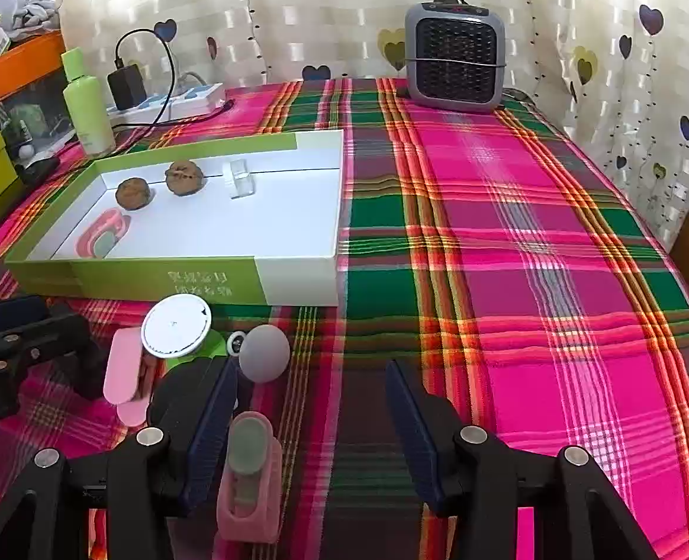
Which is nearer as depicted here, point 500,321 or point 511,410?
point 511,410

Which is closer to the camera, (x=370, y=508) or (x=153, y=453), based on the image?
(x=153, y=453)

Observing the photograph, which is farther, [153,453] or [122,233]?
[122,233]

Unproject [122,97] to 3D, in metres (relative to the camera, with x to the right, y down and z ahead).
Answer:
(-0.331, -0.278, 0.427)

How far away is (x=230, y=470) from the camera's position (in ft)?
0.364

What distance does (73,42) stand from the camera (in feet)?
1.347

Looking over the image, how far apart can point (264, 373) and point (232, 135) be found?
304mm

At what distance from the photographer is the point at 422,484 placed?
0.075 m

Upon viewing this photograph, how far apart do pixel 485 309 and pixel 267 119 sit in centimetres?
33.6

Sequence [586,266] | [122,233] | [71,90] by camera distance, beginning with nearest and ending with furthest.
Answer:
[586,266] < [122,233] < [71,90]

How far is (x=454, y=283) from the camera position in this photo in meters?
0.196

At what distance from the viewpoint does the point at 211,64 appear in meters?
0.512

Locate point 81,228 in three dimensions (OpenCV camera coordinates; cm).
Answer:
(-22.5, -4.4, 25.4)

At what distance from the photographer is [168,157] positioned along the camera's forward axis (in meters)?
0.277

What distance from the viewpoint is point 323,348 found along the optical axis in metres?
0.170

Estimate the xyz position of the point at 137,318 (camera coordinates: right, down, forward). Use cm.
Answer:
(-11.9, 2.3, 18.6)

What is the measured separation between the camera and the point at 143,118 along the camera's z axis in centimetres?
42.7

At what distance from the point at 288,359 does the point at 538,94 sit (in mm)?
637

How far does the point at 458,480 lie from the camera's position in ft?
0.227

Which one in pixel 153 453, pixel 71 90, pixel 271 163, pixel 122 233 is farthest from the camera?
pixel 71 90

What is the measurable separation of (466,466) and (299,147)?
0.256 meters

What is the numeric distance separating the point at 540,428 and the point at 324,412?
0.316 ft

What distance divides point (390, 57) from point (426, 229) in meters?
0.439
